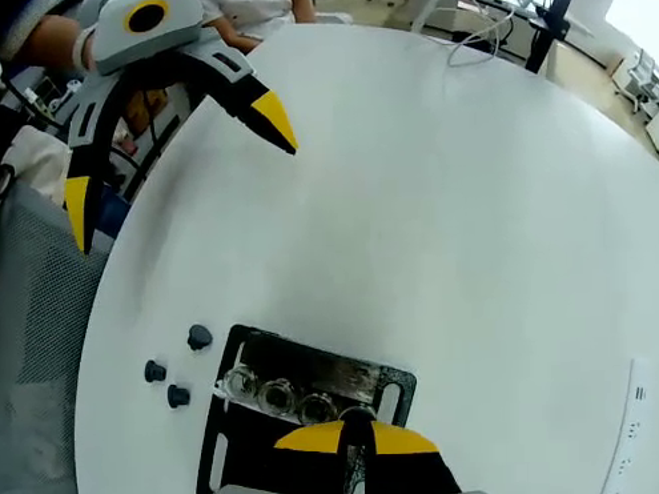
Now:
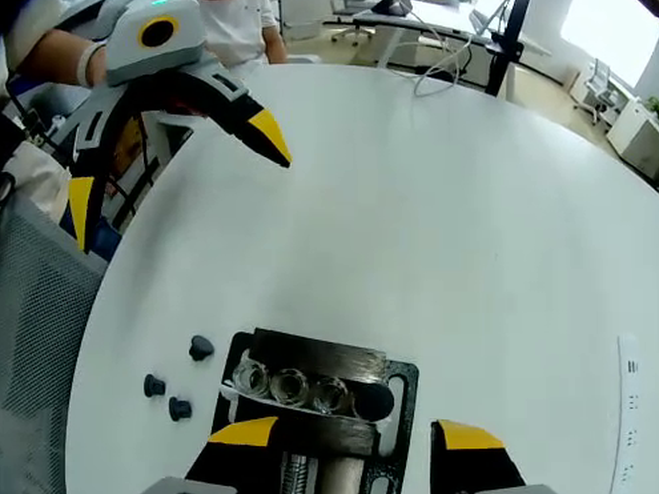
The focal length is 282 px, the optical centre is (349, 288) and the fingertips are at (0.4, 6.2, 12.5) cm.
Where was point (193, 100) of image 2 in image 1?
[194, 80]
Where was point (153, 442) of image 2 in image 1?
[154, 427]
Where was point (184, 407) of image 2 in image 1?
[183, 395]
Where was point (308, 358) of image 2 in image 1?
[298, 370]
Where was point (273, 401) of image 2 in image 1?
[261, 409]
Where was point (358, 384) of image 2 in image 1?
[347, 400]
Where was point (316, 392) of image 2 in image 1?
[303, 406]
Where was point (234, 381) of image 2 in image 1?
[225, 386]
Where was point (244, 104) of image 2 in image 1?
[247, 86]
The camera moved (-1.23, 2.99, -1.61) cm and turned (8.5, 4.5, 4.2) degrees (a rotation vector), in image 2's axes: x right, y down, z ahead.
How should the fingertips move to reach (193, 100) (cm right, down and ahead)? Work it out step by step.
Match in image 1: (194, 80)
Lens distortion: too large to triangulate
Estimated depth ≈ 16.2 cm
Right of the camera ≈ -12.4 cm
Down from the camera ≈ -15.0 cm
Offset = (right, down, depth) - fingertips = (-12.4, -15.0, 16.2) - (0.4, 6.2, 12.5) = (-12.8, -21.2, 3.7) cm
Between the fingers? no
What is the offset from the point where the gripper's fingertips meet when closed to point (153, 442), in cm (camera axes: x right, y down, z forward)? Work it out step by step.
Match in image 1: (154, 427)
Lens distortion: too large to triangulate
Estimated depth ≈ 16.0 cm
Right of the camera ≈ -15.7 cm
Down from the camera ≈ 12.3 cm
Offset = (right, down, depth) - fingertips = (-15.7, 12.3, 16.0) - (0.4, 6.2, 12.5) = (-16.1, 6.1, 3.5) cm
Between the fingers? no
